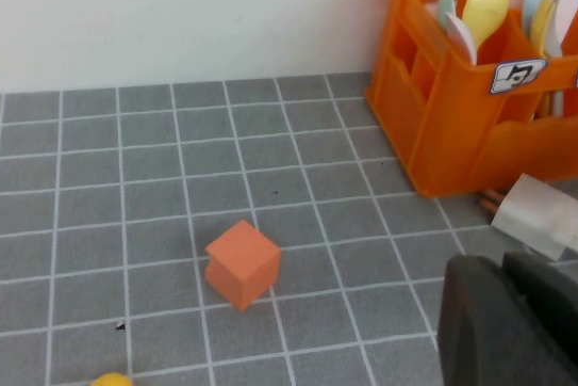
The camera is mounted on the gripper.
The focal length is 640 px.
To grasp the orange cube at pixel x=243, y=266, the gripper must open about 5 centimeters.
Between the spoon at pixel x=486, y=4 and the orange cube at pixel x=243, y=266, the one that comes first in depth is the orange cube.
